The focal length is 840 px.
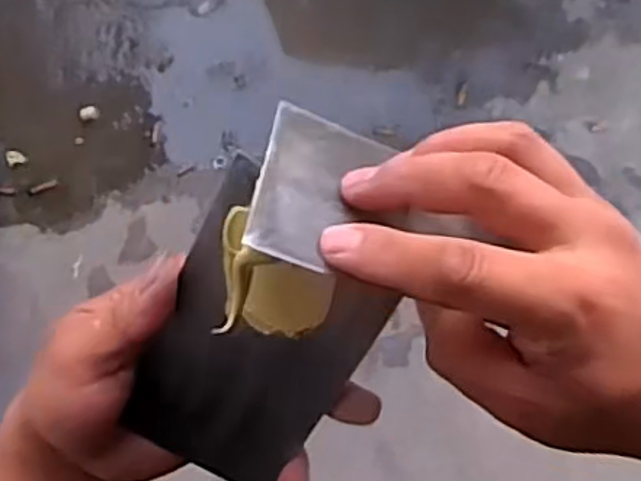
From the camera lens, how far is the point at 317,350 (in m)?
0.30

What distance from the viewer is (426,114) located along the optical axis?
1.86m

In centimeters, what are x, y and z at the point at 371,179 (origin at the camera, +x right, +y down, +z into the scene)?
(1.7, -2.1, 28.9)

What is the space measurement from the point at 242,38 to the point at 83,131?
0.39 metres

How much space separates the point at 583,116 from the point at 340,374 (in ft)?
5.43

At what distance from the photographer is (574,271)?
0.845 feet

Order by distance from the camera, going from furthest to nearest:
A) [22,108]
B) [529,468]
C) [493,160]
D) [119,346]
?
[22,108] > [529,468] > [119,346] > [493,160]

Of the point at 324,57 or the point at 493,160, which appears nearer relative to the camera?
the point at 493,160

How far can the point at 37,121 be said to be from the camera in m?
1.77

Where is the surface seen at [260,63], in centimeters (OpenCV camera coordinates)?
(-12.8, -37.8, 181.3)

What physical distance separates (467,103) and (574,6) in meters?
0.32

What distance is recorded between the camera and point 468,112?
1.84 meters

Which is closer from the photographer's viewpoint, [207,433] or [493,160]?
[493,160]

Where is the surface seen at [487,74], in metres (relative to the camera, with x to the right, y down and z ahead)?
(0.355, -0.352, 1.835)

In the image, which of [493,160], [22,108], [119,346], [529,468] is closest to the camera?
[493,160]

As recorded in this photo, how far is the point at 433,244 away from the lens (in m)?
0.26

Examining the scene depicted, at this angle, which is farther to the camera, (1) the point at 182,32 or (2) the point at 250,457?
(1) the point at 182,32

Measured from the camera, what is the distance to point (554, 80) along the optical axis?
72.87 inches

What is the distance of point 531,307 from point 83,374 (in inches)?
6.64

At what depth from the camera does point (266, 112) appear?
1.78m

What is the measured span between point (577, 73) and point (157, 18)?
0.92 meters

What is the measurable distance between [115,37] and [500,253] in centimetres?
171.1

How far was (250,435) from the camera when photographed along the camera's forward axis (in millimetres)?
335
